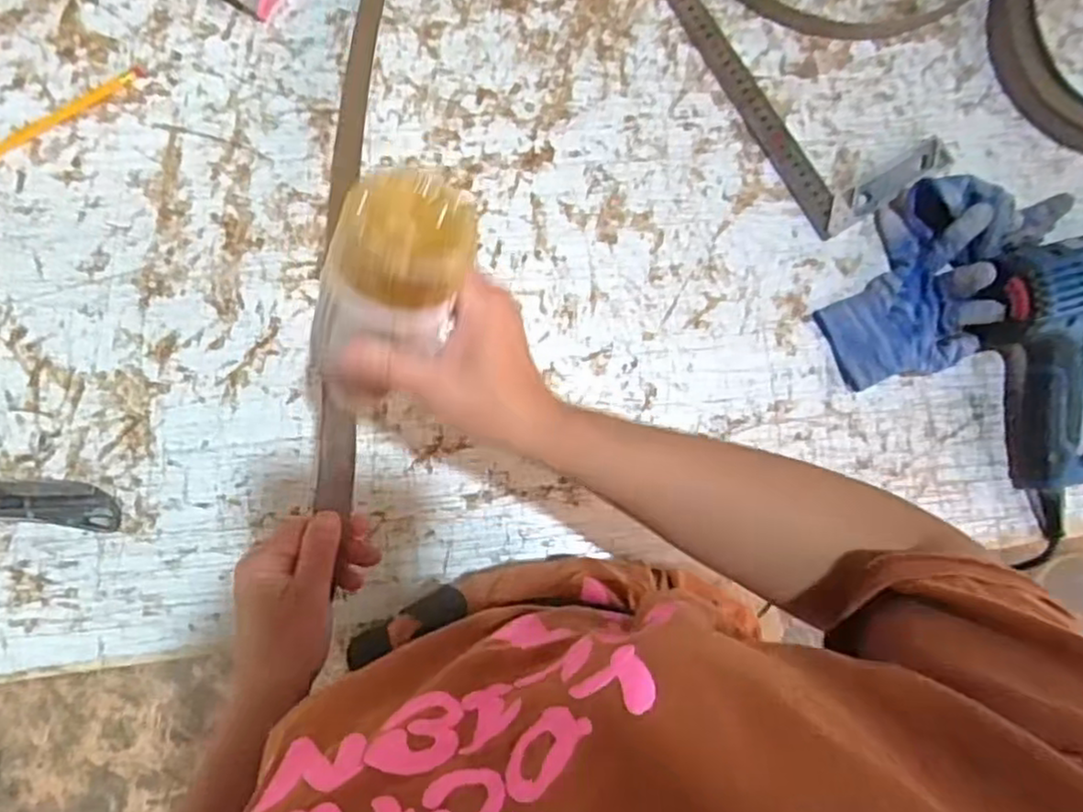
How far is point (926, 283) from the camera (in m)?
0.55
